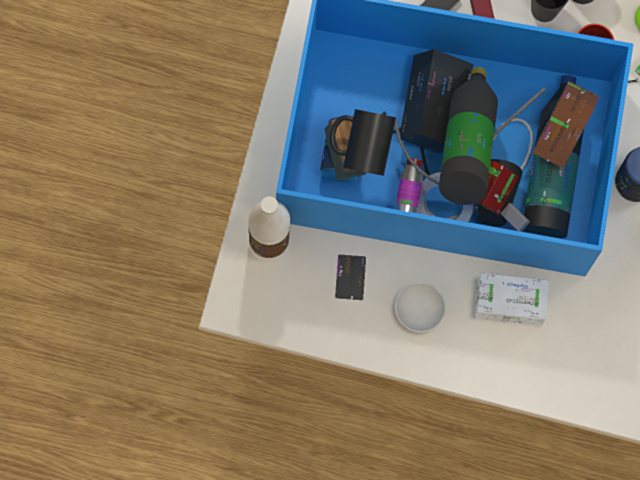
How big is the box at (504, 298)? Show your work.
Real size: about 13.3 cm
Edges: (476, 295), (546, 303)
Size in the image = sqrt((546 - 476)^2 + (303 - 295)^2) = 70 px
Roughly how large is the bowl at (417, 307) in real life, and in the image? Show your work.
Real size: about 9.4 cm
Edges: (395, 307), (445, 307)
Size in the image = 445 - 395 = 50 px
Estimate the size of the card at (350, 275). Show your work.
Real size: about 8.5 cm
Edges: (349, 299), (352, 255)
Size in the image = sqrt((352 - 349)^2 + (299 - 255)^2) = 44 px
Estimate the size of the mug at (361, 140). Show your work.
Real size: about 11.7 cm
Edges: (330, 134), (389, 146)
Size in the image = sqrt((389 - 330)^2 + (146 - 134)^2) = 60 px
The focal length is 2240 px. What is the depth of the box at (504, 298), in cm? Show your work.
Distance = focal length * real size / size in the image = 2240 * 13.3 / 70 = 425.6 cm
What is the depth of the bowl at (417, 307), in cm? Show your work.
Distance = focal length * real size / size in the image = 2240 * 9.4 / 50 = 421.1 cm
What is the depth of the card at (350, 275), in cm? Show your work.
Distance = focal length * real size / size in the image = 2240 * 8.5 / 44 = 432.7 cm
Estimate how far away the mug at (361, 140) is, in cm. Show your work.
Distance = focal length * real size / size in the image = 2240 * 11.7 / 60 = 436.8 cm
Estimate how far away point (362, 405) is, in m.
5.130
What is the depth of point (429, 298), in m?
4.249
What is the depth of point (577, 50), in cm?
421.6
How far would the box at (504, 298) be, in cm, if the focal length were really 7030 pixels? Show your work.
Distance = focal length * real size / size in the image = 7030 * 13.3 / 70 = 1335.7 cm
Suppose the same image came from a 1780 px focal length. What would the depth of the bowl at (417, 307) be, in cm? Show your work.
Distance = focal length * real size / size in the image = 1780 * 9.4 / 50 = 334.6 cm
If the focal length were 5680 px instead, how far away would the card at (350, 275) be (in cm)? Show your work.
Distance = focal length * real size / size in the image = 5680 * 8.5 / 44 = 1097.3 cm
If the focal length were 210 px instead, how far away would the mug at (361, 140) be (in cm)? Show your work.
Distance = focal length * real size / size in the image = 210 * 11.7 / 60 = 41.0 cm
